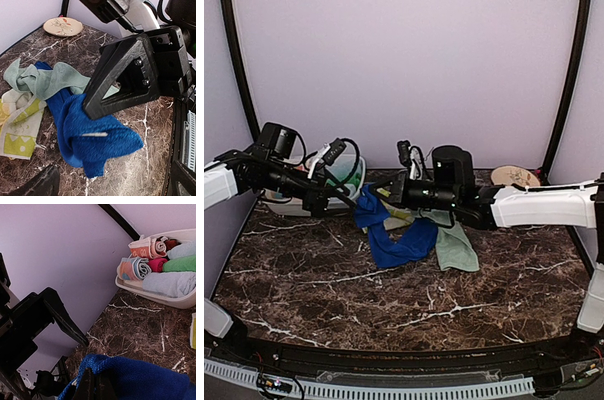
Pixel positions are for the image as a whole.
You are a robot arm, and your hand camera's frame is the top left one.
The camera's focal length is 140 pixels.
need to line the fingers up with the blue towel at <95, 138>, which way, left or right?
Left.
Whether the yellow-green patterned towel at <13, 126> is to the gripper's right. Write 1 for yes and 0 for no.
0
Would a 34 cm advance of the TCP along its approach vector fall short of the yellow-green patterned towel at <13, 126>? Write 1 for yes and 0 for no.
0
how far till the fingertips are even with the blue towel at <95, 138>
0.021 m.
